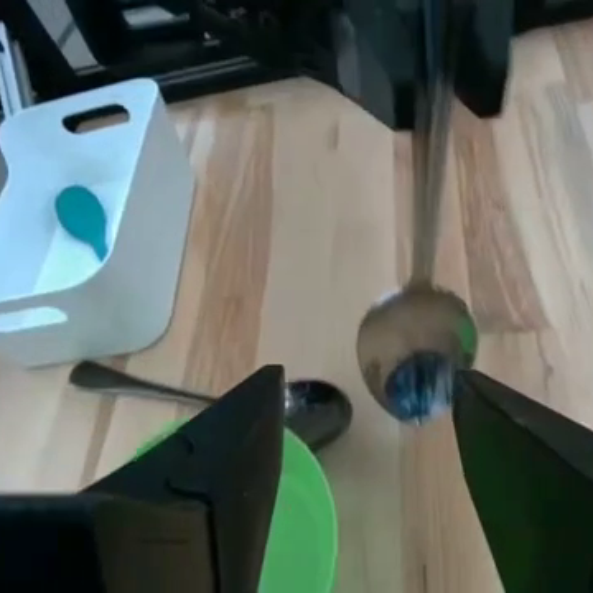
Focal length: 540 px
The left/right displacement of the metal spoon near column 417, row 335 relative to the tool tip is 0.016 meters right.
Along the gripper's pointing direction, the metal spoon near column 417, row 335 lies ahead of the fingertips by 0.040 meters.
